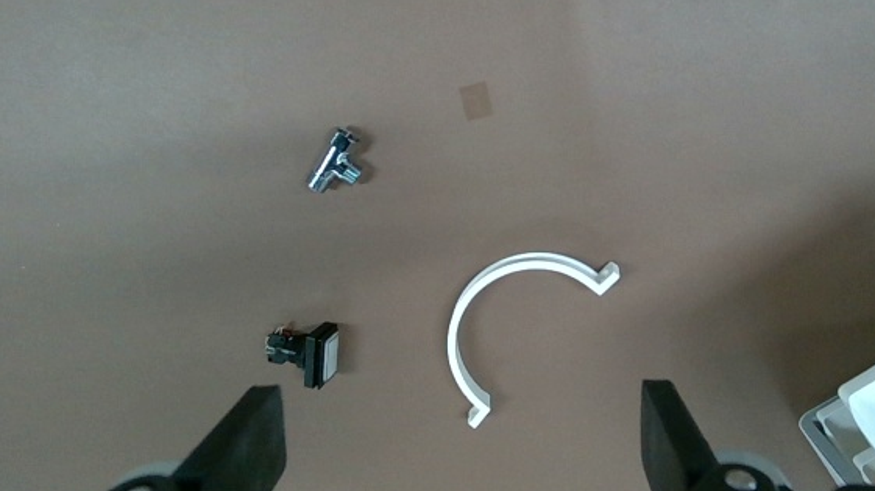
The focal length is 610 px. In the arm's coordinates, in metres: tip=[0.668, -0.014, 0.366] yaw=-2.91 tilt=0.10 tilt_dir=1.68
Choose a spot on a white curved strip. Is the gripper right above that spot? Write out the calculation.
White curved strip: at (532, 261)
Going straight down, the gripper lands at: (497, 157)
Gap right in the picture: about 0.030 m
Gap up in the picture: about -0.092 m
Picture right, in the arm's axes = (cos(yaw), sin(yaw)) = (cos(-2.91), sin(-2.91)) = (-0.973, -0.230)
Picture up, in the arm's axes = (-sin(yaw), cos(yaw)) = (0.230, -0.973)
Move = gap right * picture right + gap up * picture up = 0.030 * (-0.973, -0.230) + (-0.092) * (0.230, -0.973) = (-0.050, 0.083) m
New position = tip + move = (0.668, -0.014) + (-0.050, 0.083) = (0.618, 0.069) m
Distance to move = sqrt((-0.050)^2 + 0.083^2) = 0.097 m
Lined up (within 0.02 m)? 0.097 >= 0.02, so no
